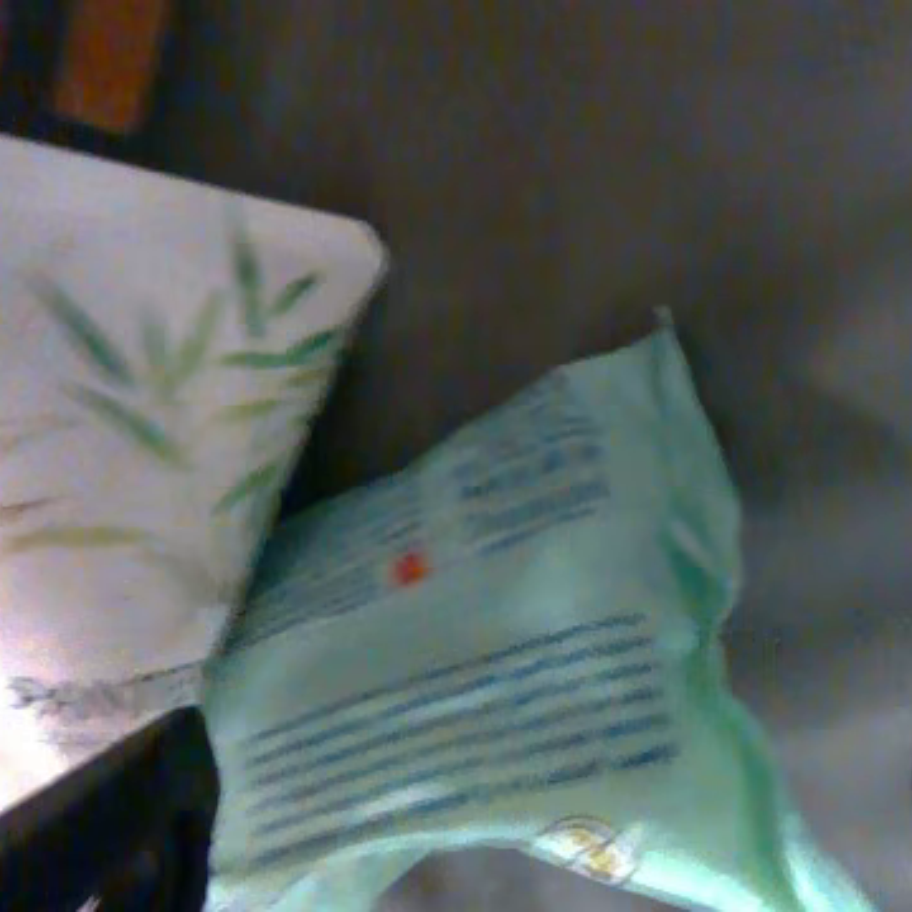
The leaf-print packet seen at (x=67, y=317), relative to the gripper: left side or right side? Left
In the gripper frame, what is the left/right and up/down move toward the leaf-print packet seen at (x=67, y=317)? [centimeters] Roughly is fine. Left: 6 cm and up: 4 cm
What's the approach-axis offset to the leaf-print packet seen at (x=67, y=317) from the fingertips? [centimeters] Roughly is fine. 3 cm
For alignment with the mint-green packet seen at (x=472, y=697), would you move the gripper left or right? Left
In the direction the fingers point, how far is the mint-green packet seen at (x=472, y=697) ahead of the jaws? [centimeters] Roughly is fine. 1 cm
